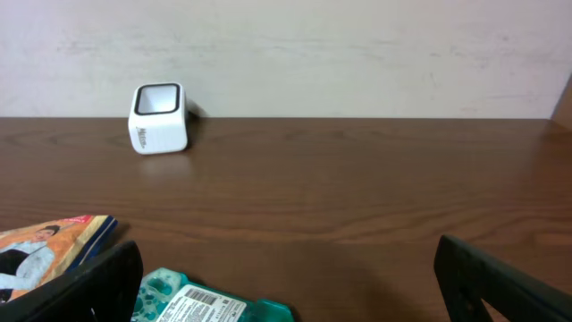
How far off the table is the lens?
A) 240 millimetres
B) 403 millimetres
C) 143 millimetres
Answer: A
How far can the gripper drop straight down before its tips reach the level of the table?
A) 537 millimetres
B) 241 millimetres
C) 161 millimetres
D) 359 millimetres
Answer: C
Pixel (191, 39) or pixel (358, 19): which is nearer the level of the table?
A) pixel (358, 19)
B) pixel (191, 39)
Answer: B
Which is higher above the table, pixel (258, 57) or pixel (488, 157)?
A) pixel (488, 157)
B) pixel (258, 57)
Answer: B
